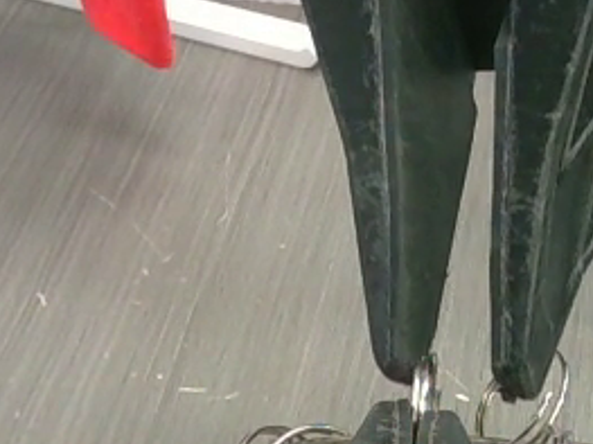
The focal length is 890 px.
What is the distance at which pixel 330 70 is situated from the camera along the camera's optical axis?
146 millimetres

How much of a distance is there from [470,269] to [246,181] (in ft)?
0.602

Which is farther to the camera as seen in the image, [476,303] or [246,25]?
[246,25]

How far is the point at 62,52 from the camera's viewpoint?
79.8 cm

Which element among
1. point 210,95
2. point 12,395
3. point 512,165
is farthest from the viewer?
point 210,95

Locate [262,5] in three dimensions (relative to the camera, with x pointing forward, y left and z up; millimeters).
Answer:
(806, 27, 187)

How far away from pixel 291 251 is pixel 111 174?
0.163m

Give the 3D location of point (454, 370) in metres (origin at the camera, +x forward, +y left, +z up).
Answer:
(0.541, -0.099, -0.093)

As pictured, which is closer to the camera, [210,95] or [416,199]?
[416,199]

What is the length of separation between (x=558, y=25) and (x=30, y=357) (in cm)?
53.2

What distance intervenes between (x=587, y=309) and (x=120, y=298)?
313 mm

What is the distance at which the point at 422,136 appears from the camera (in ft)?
0.507

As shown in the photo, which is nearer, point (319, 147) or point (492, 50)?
point (492, 50)

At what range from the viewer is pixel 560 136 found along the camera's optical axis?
0.429 ft

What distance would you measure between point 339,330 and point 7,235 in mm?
261

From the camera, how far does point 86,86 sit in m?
0.766

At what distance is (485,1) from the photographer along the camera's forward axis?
175mm

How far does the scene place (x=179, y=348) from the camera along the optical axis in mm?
586

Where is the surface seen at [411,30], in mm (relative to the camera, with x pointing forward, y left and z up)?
(149, -19, 31)

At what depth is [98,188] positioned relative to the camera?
69.0 centimetres

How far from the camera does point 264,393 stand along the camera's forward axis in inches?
21.82

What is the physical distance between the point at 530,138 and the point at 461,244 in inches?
18.81

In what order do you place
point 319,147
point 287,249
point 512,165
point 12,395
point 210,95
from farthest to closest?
point 210,95, point 319,147, point 287,249, point 12,395, point 512,165
